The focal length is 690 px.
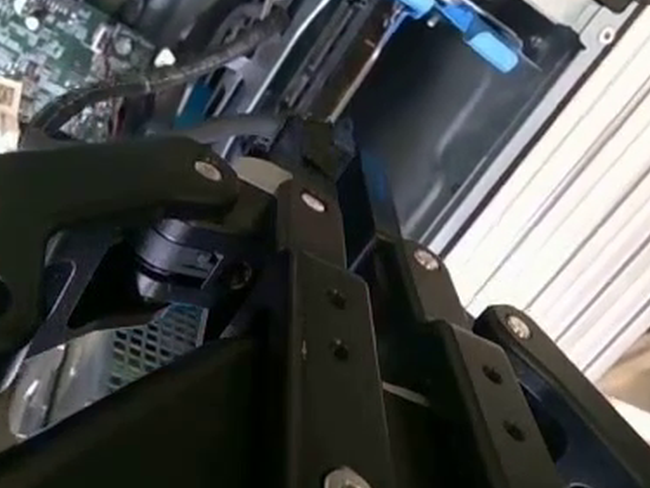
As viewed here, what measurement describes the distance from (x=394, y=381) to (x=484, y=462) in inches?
1.16

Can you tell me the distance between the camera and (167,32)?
319mm

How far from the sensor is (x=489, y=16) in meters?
0.195

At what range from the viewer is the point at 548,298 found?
0.462 meters

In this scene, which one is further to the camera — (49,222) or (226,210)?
(226,210)

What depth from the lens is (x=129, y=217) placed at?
0.304 ft

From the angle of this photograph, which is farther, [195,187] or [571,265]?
[571,265]

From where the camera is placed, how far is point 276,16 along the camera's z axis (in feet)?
0.694

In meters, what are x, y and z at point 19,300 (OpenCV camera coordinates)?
(-0.031, 0.006, 0.070)

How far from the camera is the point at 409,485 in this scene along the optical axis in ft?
0.262

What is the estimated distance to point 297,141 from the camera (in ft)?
0.465

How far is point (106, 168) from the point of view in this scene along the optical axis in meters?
0.095

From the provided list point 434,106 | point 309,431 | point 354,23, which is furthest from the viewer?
point 434,106

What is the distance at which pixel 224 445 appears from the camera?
0.241 feet

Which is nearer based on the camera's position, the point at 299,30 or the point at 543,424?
the point at 543,424

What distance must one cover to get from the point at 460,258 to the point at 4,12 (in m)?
0.288

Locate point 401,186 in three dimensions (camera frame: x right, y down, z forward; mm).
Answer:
(28, -22, 253)

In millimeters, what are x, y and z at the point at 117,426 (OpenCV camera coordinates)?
(-21, 18, 69)

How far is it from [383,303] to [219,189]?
0.111ft

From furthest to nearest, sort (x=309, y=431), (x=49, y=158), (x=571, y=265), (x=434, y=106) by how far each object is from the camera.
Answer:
(x=571, y=265), (x=434, y=106), (x=49, y=158), (x=309, y=431)

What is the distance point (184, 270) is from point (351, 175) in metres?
0.054

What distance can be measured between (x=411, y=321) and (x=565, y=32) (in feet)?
0.408

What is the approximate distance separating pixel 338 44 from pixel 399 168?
0.239 feet
